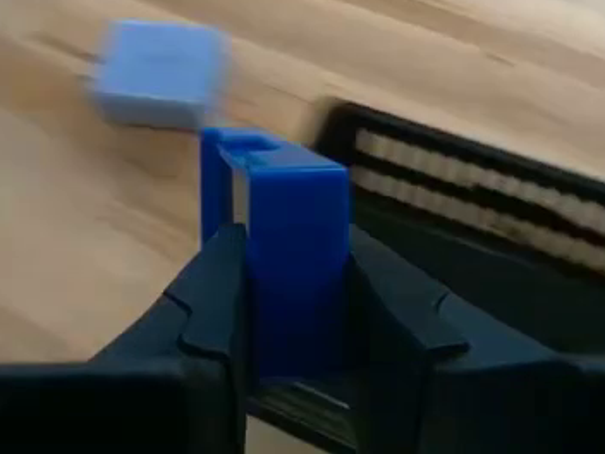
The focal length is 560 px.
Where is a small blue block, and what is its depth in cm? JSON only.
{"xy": [157, 79], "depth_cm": 25.4}
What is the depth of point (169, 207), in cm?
25.5
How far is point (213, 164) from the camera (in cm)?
13.3
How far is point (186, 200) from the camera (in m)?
0.255
